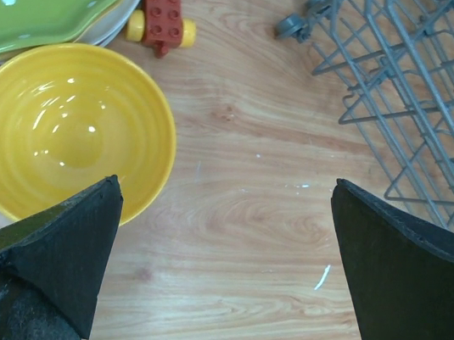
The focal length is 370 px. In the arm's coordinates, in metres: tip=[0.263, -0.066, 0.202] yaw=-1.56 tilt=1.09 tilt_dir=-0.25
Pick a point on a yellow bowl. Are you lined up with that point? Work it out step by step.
Yellow bowl: at (69, 127)
Where the gripper would land, going straight down: (150, 188)
Gap right in the image ≈ -0.054 m
Gap up in the image ≈ 0.041 m
Image right, in the arm's axes = (cos(yaw), sin(yaw)) = (cos(-1.56), sin(-1.56)) = (0.011, -1.000)
Image up, in the arm's axes = (-sin(yaw), cos(yaw)) = (1.000, 0.011)
Move = gap right × image right + gap up × image up = -0.054 × (0.011, -1.000) + 0.041 × (1.000, 0.011) = (0.040, 0.054) m
New position = tip + move = (0.263, -0.066) + (0.040, 0.054) = (0.303, -0.012) m
Length of the move = √(0.040² + 0.054²) = 0.067 m
Lined up (within 0.02 m)? 0.067 ≥ 0.02, so no
